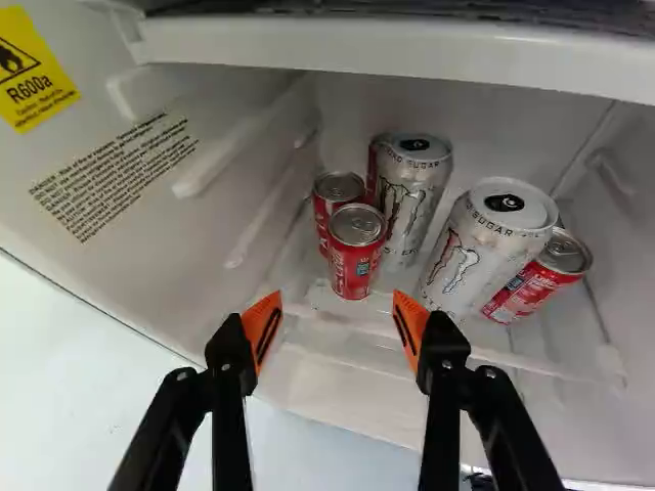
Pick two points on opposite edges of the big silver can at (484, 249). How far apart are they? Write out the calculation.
Real size: about 6.2 cm
Edge pixels: (450, 215), (512, 276)
Apparent size = sqrt((512 - 450)^2 + (276 - 215)^2) = 87 px
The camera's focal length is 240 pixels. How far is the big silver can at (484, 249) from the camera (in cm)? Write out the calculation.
Depth = focal length * real size / apparent size = 240 * 6.2 / 87 = 17.1 cm
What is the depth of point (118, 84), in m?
0.115
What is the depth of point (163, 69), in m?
0.134
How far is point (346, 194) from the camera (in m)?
0.253
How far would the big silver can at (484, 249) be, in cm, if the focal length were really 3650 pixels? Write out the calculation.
Depth = focal length * real size / apparent size = 3650 * 6.2 / 87 = 260.1 cm
